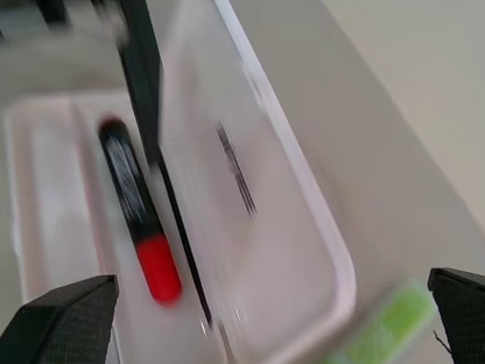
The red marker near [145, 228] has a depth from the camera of 25 centimeters.
